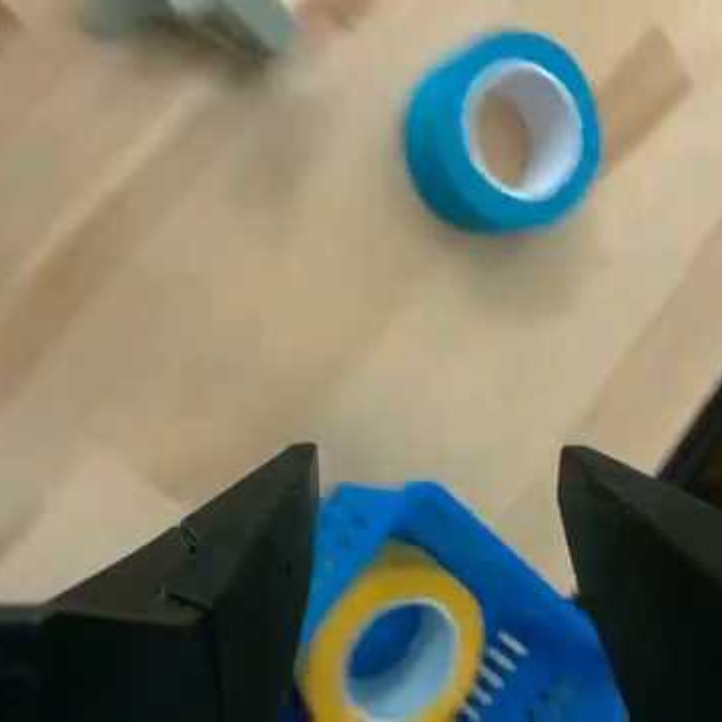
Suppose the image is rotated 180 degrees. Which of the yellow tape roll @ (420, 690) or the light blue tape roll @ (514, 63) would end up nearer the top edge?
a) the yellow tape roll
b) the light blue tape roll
a
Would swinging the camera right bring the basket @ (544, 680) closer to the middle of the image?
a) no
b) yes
b
